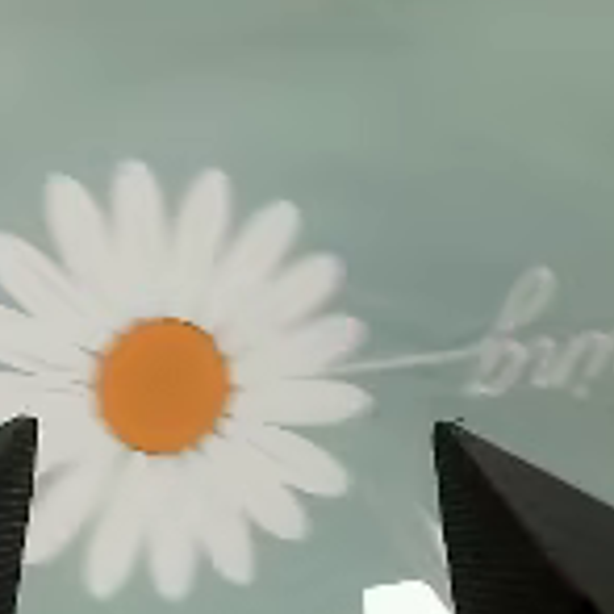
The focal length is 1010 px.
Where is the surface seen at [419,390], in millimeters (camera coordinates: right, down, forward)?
(33, 25, 300)

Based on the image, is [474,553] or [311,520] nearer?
[474,553]

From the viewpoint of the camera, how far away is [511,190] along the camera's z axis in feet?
0.980

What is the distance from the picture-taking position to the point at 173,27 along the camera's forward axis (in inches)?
9.99

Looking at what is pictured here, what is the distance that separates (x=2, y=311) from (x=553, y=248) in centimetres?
16.3

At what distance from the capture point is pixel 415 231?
0.951 ft

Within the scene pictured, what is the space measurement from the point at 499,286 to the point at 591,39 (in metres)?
0.077

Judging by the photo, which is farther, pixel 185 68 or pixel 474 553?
pixel 185 68

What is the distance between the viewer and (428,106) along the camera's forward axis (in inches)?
11.18

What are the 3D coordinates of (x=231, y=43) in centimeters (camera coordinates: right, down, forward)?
(-2.0, -6.9, 26.0)

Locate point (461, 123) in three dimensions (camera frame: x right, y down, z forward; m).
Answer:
(0.044, -0.052, 0.289)

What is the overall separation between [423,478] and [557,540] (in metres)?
0.220

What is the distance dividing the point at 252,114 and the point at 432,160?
0.055 meters

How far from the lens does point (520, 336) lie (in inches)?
12.16

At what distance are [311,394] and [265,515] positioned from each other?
0.123ft

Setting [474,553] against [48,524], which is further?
[48,524]

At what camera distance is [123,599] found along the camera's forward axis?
27.8cm

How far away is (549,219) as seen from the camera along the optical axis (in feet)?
1.002

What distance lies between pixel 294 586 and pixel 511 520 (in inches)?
8.39

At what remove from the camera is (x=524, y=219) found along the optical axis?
0.302 meters

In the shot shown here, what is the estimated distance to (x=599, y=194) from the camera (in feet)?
1.018
